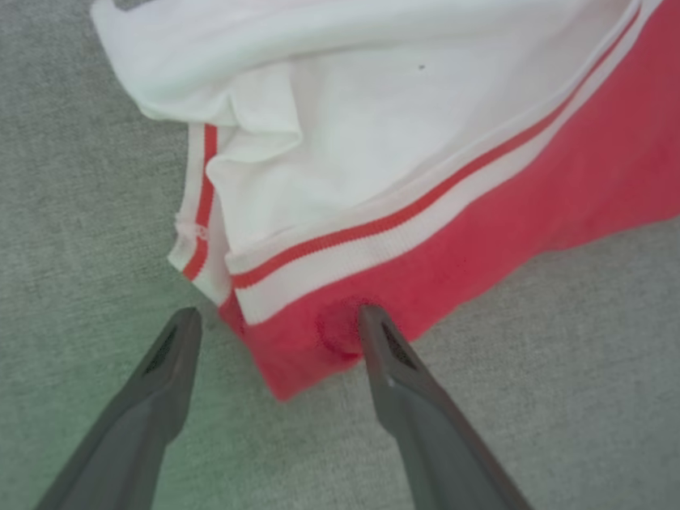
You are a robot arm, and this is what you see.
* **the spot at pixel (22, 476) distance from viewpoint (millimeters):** 101
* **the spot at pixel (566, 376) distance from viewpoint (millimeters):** 133
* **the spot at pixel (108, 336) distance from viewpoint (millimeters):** 106
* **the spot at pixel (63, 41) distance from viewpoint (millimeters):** 105
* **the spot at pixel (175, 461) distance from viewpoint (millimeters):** 110
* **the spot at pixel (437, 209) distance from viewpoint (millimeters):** 119
